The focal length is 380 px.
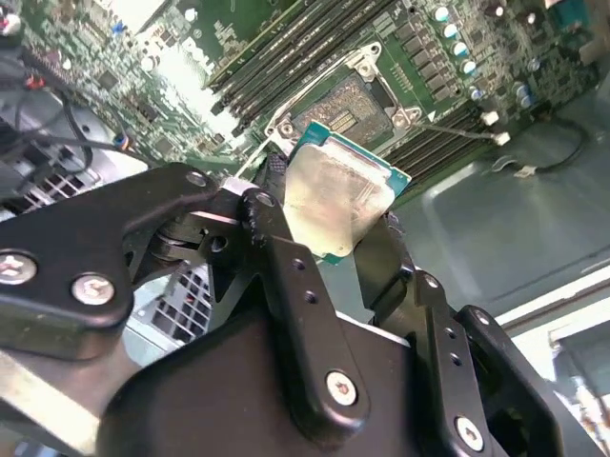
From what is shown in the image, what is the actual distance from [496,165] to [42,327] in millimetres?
300

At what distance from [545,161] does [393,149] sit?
10.4 cm

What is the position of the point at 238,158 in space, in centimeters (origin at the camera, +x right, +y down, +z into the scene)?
(-5.1, -5.5, 30.3)

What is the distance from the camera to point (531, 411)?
86 millimetres

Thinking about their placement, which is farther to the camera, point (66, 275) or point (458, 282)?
point (458, 282)

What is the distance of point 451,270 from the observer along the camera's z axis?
0.802 feet

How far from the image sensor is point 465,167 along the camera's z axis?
304mm

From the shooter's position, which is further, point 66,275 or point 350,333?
point 350,333

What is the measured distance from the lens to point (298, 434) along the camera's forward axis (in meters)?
0.06

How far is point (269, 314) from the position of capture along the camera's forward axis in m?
0.08

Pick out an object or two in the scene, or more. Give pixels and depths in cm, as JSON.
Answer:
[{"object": "cpu", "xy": [340, 193], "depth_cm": 14.3}]

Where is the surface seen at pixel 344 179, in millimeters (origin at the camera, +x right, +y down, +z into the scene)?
(15, -17, 139)

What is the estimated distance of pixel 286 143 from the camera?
0.29 metres

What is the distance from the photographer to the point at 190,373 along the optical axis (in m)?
0.06

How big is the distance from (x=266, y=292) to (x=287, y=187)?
6.5 centimetres

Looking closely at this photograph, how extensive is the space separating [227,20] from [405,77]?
0.418ft

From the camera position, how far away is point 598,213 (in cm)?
20.4
